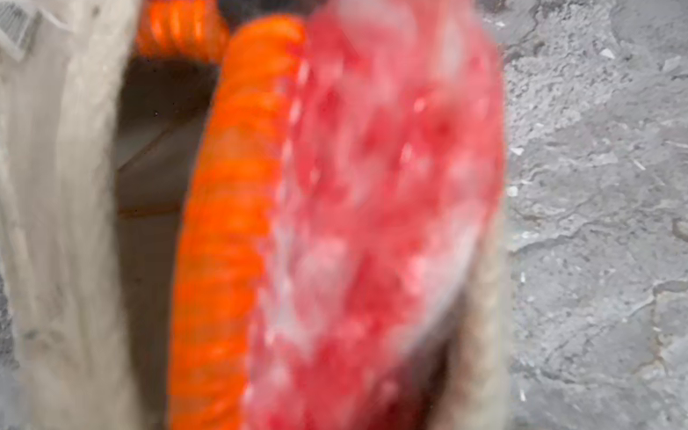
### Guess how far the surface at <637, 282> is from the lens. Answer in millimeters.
approximately 202 millimeters

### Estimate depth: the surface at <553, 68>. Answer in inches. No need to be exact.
approximately 10 inches

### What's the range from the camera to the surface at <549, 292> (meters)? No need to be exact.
approximately 0.19 meters

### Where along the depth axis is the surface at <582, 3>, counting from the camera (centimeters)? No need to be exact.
approximately 29 centimeters

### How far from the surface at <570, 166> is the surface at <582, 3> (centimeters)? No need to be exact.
approximately 10 centimeters

